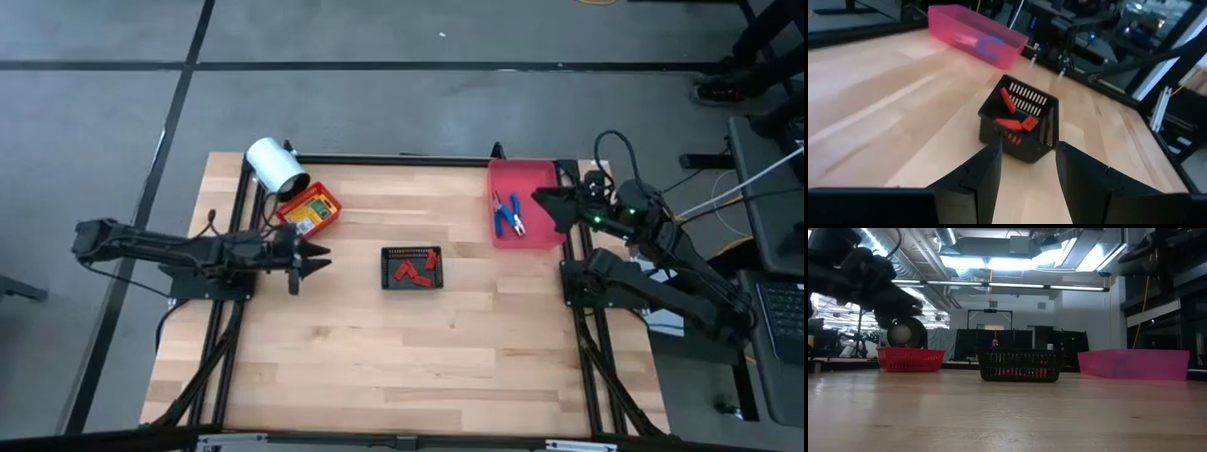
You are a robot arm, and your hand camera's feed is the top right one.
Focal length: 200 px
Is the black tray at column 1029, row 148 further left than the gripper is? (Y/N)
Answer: N
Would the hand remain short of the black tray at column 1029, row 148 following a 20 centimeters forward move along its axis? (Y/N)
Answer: N
